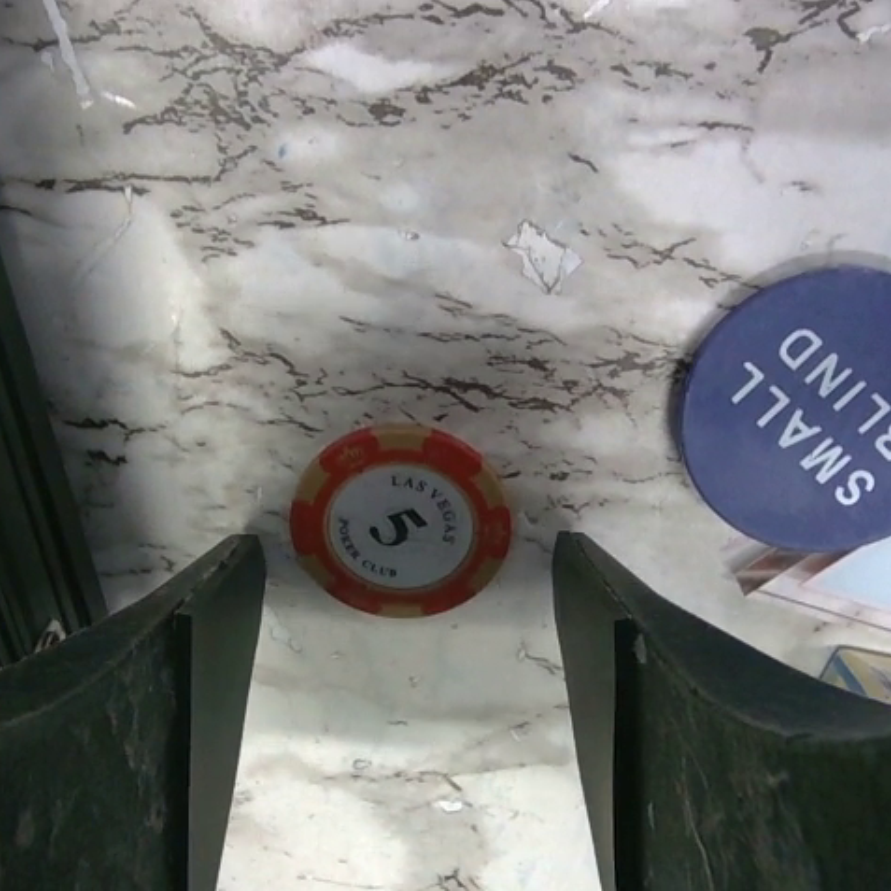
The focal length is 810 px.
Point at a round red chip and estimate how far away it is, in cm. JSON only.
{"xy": [398, 503], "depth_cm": 14.5}
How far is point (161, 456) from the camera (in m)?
0.144
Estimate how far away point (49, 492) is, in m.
0.129
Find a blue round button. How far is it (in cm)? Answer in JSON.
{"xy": [834, 415], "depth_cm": 13.0}
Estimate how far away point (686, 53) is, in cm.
11.4
